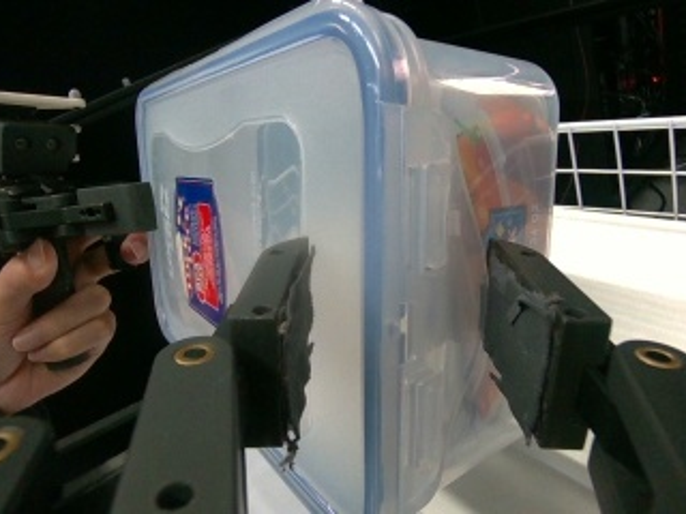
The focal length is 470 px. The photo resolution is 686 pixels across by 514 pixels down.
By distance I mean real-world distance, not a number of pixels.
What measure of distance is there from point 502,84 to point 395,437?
0.081m

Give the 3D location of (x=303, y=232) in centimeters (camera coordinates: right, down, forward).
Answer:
(-0.9, -0.6, 11.1)

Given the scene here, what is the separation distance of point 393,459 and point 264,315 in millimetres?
43

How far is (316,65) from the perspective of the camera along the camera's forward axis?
0.093 meters

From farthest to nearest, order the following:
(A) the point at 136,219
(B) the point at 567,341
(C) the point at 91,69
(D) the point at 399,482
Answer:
(C) the point at 91,69 > (A) the point at 136,219 > (D) the point at 399,482 > (B) the point at 567,341

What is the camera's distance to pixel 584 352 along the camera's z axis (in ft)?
0.233

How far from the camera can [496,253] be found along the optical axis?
0.316ft

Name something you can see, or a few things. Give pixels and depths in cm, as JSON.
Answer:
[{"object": "container", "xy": [326, 161], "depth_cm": 9.4}]

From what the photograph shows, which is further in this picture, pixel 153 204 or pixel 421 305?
pixel 153 204

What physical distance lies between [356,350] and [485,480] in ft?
1.050

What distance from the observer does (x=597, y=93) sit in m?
1.176

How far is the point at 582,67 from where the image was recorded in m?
1.145

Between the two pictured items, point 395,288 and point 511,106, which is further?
point 511,106

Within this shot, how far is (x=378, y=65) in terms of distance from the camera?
0.256ft

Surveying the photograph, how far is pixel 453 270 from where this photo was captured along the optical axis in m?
0.094

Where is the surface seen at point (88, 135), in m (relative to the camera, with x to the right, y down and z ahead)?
(-0.568, -0.271, 1.048)

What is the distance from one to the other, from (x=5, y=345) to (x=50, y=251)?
76 mm

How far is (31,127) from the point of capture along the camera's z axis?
270 millimetres
